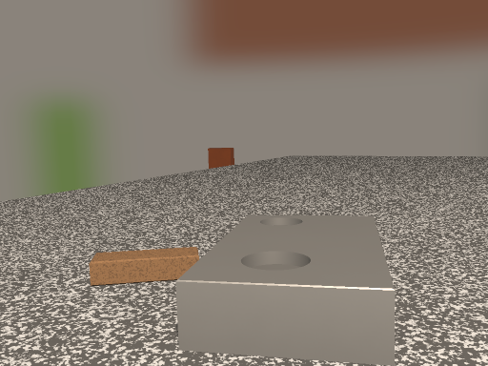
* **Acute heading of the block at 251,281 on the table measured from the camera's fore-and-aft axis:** 12°
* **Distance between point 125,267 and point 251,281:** 4.5 inches
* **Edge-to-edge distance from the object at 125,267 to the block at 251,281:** 0.7 inches
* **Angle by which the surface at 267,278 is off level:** 1°
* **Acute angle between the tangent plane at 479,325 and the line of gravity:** 90°
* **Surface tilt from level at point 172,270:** 90°
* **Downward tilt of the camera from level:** 7°
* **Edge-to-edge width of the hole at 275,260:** 1.2 inches
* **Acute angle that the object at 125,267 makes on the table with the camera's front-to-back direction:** 82°
